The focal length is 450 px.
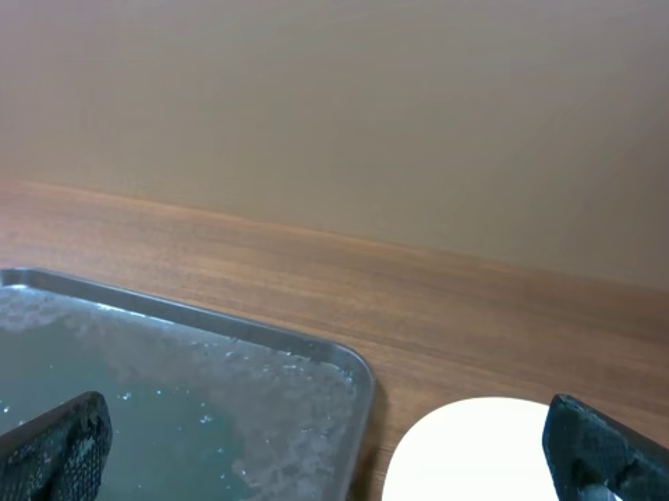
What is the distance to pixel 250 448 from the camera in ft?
0.991

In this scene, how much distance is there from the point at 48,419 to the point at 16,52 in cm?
75.2

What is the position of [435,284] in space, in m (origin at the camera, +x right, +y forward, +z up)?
(0.119, 0.535, -0.040)

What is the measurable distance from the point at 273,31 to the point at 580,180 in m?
0.409

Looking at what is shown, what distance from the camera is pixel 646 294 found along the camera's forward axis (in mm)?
565

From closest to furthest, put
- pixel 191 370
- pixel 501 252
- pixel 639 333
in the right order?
1. pixel 191 370
2. pixel 639 333
3. pixel 501 252

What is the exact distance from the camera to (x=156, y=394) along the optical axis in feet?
1.106

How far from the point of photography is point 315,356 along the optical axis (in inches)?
15.35

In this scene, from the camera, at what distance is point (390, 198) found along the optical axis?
0.600 m

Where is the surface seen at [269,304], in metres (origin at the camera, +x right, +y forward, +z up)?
(-0.067, 0.466, -0.055)

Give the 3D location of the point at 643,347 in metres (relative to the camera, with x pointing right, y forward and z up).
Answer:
(0.313, 0.460, -0.098)

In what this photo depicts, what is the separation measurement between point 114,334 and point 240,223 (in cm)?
28.0

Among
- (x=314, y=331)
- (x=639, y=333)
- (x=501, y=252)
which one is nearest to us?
(x=314, y=331)

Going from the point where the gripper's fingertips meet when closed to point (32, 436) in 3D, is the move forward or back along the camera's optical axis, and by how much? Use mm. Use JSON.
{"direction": "back", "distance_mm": 24}

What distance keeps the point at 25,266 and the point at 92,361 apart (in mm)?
170

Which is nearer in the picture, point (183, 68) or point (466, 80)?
point (466, 80)

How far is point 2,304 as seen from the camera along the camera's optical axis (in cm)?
41.8

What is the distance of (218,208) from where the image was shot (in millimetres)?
664

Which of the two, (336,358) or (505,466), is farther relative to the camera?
(336,358)

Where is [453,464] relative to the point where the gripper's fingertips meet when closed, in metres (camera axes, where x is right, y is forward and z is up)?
(0.081, 0.206, -0.108)

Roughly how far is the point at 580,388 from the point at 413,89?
363 millimetres

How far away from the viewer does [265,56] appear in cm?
55.7

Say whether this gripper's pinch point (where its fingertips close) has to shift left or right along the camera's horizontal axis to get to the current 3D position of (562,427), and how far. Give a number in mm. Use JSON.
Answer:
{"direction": "right", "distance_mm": 46}

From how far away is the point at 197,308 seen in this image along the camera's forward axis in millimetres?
419

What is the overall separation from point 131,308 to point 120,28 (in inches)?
15.32

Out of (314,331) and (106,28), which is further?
(106,28)

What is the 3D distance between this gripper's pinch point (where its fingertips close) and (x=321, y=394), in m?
0.270
